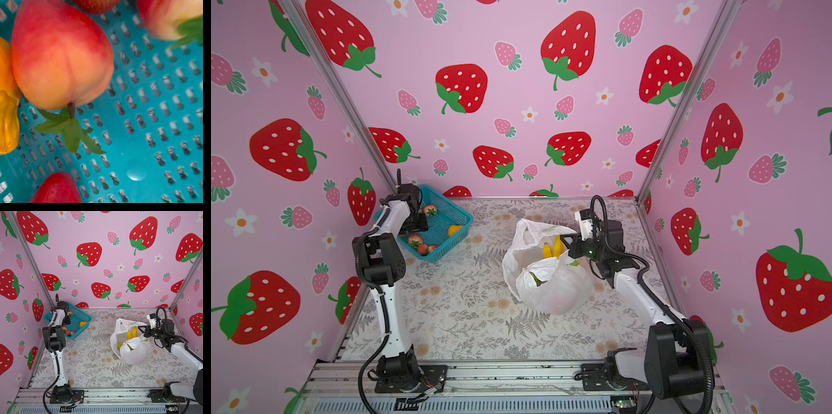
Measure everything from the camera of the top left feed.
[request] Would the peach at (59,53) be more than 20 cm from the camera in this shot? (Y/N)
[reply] N
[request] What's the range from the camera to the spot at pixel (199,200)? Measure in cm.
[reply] ~13.9 cm
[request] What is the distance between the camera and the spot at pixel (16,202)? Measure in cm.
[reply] ~11.8 cm
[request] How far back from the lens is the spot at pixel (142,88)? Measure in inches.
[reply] ~5.3 in
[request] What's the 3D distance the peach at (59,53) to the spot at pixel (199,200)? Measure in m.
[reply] ~0.143 m
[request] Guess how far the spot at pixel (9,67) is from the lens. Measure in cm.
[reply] ~9.0 cm
